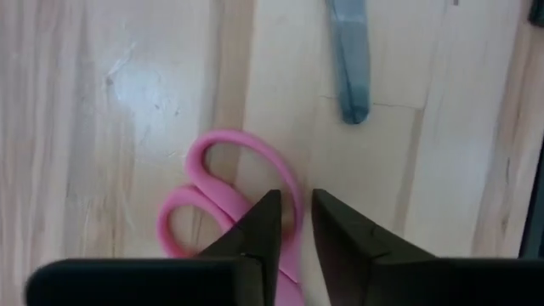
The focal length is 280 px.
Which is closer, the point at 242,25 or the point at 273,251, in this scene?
the point at 273,251

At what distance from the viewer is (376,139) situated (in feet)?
0.340

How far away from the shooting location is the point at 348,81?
0.100 metres

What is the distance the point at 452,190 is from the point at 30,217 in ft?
0.524

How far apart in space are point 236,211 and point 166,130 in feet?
0.125

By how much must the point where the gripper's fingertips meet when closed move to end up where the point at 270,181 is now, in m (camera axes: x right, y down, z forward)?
(-0.011, -0.010, -0.007)

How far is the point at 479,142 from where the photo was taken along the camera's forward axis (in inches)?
4.20

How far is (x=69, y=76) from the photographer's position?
0.093 metres

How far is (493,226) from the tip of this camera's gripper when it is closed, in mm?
80

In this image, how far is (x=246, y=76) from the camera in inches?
3.83

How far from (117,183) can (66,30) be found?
0.054 m

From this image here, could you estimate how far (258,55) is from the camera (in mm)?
97

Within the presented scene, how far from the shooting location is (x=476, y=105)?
0.105m

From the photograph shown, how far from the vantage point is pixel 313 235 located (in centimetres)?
10.7

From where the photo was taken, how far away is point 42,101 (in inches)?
3.70

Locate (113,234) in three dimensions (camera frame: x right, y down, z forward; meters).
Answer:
(-0.059, 0.029, 0.101)

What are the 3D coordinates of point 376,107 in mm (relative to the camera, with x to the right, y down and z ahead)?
(38, -18, 102)

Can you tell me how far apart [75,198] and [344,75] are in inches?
4.23

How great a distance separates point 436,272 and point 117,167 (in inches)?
3.93

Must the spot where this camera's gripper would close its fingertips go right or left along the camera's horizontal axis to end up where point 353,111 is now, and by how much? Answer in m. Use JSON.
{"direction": "right", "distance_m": 0.019}

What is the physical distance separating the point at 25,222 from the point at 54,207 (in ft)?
0.039

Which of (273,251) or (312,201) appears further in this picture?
(312,201)

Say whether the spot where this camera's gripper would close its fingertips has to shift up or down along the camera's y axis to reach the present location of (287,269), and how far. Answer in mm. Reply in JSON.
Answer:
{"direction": "down", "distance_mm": 24}

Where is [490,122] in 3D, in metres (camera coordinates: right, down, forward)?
(0.084, -0.013, 0.106)

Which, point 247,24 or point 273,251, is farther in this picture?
point 247,24
